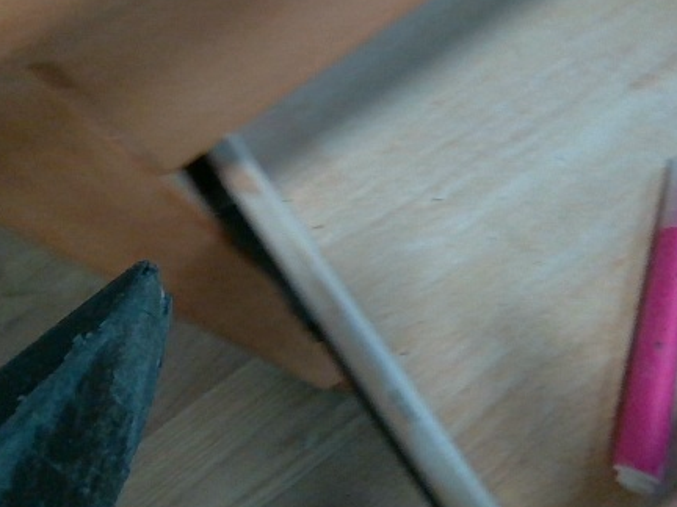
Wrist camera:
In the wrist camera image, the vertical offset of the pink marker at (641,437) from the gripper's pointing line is 0.119 metres down.
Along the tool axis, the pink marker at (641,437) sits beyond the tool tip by 0.057 metres.
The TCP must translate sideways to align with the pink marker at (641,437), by 0.087 metres to the right.
